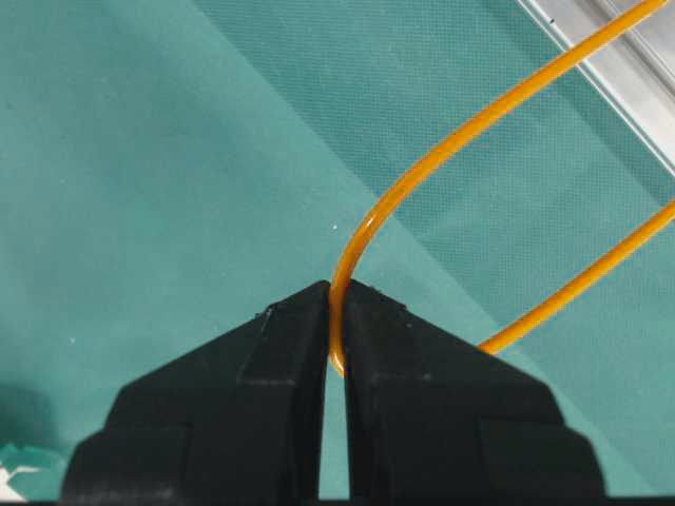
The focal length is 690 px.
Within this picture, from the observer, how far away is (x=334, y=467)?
1.154 feet

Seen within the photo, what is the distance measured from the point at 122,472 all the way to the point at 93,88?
0.289 m

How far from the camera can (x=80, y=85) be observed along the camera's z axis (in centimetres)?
32.1

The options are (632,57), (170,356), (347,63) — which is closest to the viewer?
(632,57)

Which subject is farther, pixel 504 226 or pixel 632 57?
pixel 504 226

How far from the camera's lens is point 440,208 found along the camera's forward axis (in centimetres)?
30.1

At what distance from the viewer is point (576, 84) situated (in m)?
0.275

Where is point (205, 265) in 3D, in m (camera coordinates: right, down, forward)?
(-0.063, 0.001, 0.335)

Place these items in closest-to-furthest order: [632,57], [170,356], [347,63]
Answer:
[632,57], [347,63], [170,356]

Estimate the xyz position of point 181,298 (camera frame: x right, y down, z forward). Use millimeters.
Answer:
(-76, 18, 344)

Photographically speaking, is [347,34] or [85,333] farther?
[85,333]

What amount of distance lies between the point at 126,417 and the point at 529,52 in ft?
0.813

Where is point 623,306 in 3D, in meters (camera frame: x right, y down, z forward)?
(0.124, 0.018, 0.291)

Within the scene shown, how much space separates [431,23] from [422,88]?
26 mm

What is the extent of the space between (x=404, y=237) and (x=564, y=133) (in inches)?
3.17

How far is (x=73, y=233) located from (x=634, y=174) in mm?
264

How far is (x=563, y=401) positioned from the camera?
12.19 inches

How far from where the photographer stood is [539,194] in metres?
0.290

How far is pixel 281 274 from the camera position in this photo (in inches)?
12.90

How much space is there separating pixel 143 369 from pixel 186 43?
0.550 ft

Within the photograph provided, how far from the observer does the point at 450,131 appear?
291 millimetres

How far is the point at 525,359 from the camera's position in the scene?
0.310 metres

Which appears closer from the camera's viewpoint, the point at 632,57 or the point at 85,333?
the point at 632,57
